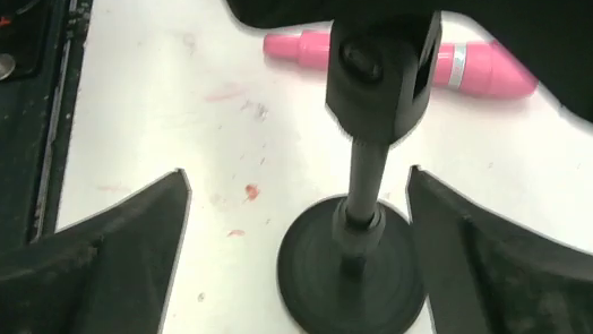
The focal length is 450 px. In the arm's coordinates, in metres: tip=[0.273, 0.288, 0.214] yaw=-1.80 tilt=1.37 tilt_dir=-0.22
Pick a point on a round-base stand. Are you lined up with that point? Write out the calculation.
Round-base stand: pixel (351, 313)
Where the gripper would land, going straight down: (297, 182)
Offset right in the picture ≈ 0.027 m
Offset up in the picture ≈ -0.023 m
Picture right, in the arm's axes = (cos(yaw), sin(yaw)) = (cos(-1.80), sin(-1.80)) = (-0.227, -0.974)
Picture up, in the arm's axes = (-sin(yaw), cos(yaw)) = (0.974, -0.227)
Move = offset right * picture right + offset up * picture up = 0.027 * (-0.227, -0.974) + (-0.023) * (0.974, -0.227) = (-0.029, -0.021) m
New position = tip + move = (0.273, 0.288) + (-0.029, -0.021) = (0.244, 0.267) m
Distance to move = sqrt((-0.029)^2 + (-0.021)^2) = 0.036 m
Lined up (within 0.02 m)? 0.036 >= 0.02, so no
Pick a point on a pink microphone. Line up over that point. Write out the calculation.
Pink microphone: pixel (479, 69)
Where the gripper would land, going straight down: (297, 182)
Offset right in the picture ≈ 0.137 m
Offset up in the picture ≈ 0.154 m
Picture right, in the arm's axes = (cos(yaw), sin(yaw)) = (cos(-1.80), sin(-1.80)) = (-0.227, -0.974)
Picture up, in the arm's axes = (-sin(yaw), cos(yaw)) = (0.974, -0.227)
Move = offset right * picture right + offset up * picture up = 0.137 * (-0.227, -0.974) + 0.154 * (0.974, -0.227) = (0.119, -0.168) m
New position = tip + move = (0.273, 0.288) + (0.119, -0.168) = (0.392, 0.120) m
Distance to move = sqrt(0.119^2 + (-0.168)^2) = 0.206 m
Already lined up (within 0.02 m)? 0.206 >= 0.02, so no
